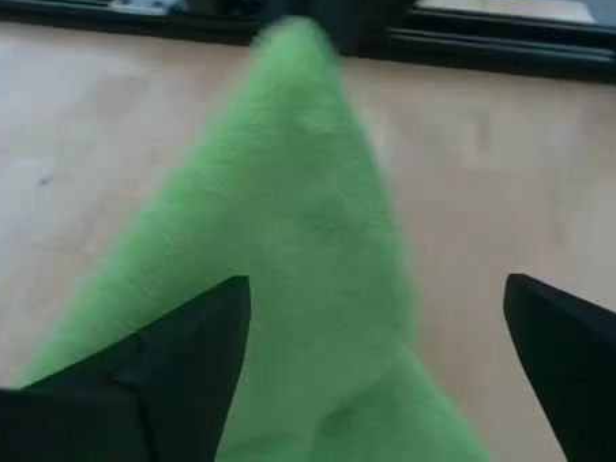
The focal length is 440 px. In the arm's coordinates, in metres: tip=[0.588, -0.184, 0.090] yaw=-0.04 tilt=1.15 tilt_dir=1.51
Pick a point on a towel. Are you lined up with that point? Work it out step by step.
Towel: at (269, 210)
Spot straight below the gripper: (356, 430)
Gap right in the picture ≈ -0.030 m
Gap up in the picture ≈ 0.023 m
Picture right, in the arm's axes = (cos(yaw), sin(yaw)) = (cos(-0.04), sin(-0.04)) = (0.999, -0.040)
Picture up, in the arm's axes = (-sin(yaw), cos(yaw)) = (0.040, 0.999)
Move = gap right × picture right + gap up × picture up = -0.030 × (0.999, -0.040) + 0.023 × (0.040, 0.999) = (-0.029, 0.024) m
Target = tip + move = (0.588, -0.184) + (-0.029, 0.024) = (0.559, -0.160) m
Length of the move = √((-0.029)² + 0.024²) = 0.038 m
Lined up (within 0.02 m)? 0.038 ≥ 0.02, so no
